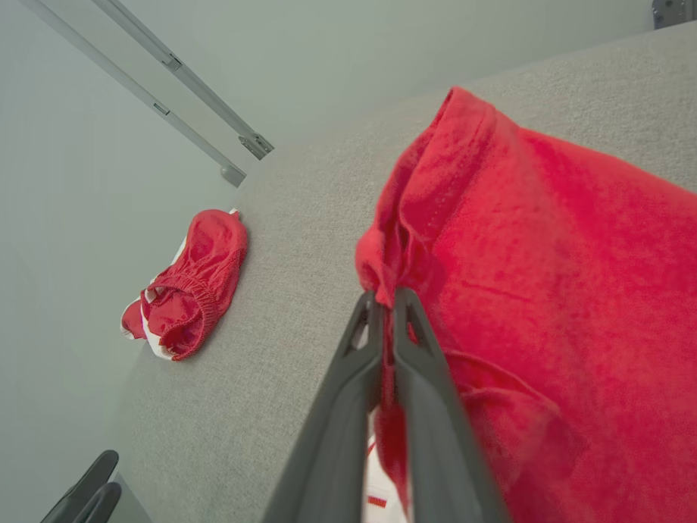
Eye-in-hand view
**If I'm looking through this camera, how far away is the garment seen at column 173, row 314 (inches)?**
16.4 in

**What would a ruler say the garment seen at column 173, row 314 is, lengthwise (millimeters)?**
174 mm

